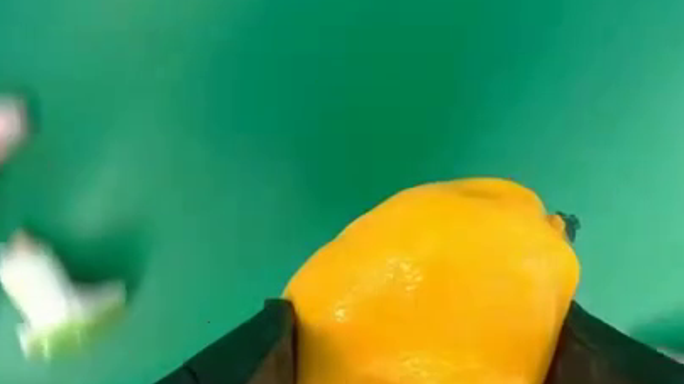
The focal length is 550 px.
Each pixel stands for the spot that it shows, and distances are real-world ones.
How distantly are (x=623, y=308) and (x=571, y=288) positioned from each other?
115 mm

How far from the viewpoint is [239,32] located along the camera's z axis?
0.453 feet

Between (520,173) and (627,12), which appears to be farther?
(520,173)

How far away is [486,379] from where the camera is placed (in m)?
0.086

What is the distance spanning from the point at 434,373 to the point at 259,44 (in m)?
0.092

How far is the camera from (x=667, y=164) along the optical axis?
0.518 ft

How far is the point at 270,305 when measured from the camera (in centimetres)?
9.9

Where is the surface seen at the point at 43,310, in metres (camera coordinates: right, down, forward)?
(-0.089, 0.035, 0.162)

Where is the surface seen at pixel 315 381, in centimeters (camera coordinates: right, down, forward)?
(-0.5, 3.3, 9.3)

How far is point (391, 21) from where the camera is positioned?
137mm

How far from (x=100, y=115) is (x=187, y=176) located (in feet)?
0.089

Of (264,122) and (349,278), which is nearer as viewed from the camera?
(349,278)

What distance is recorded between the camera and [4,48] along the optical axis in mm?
139

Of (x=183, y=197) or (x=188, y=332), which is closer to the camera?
(x=183, y=197)

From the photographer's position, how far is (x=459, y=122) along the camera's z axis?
150mm

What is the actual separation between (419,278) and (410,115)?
0.239 feet

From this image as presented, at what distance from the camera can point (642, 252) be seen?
0.173 m
